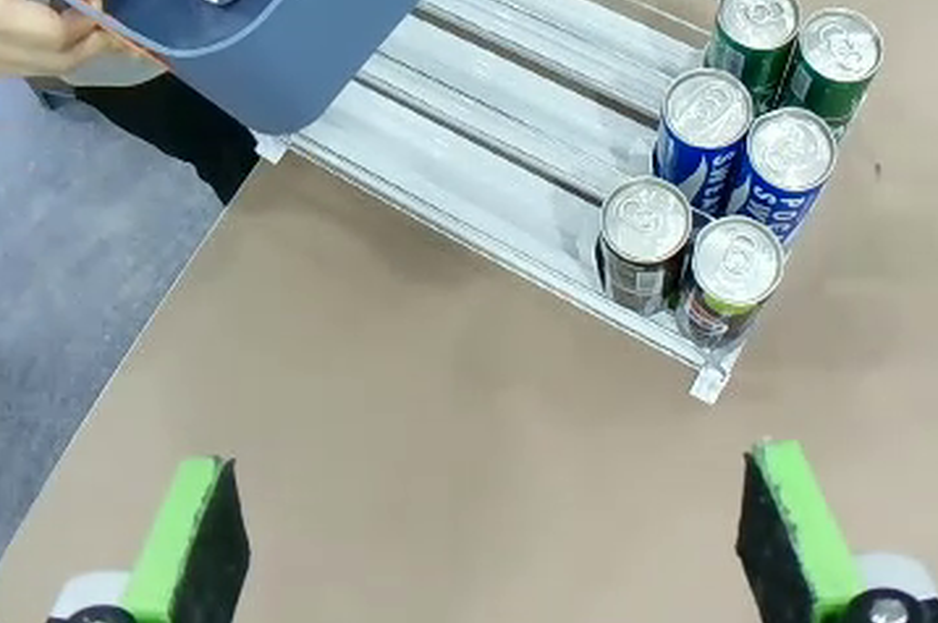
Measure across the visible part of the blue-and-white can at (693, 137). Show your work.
True size ≈ 4.8 cm
Endpoints: (661, 129), (742, 149)
Size in the image = √((742 - 661)² + (149 - 129)²) = 83 px
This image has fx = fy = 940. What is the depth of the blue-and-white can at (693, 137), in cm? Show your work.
Depth = focal length × true size / size in the image = 940 × 4.8 / 83 = 54.4 cm
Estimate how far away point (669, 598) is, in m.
0.550
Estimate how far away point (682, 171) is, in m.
0.550
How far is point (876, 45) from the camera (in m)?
0.532
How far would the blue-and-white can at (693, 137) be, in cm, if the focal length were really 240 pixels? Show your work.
Depth = focal length × true size / size in the image = 240 × 4.8 / 83 = 13.9 cm
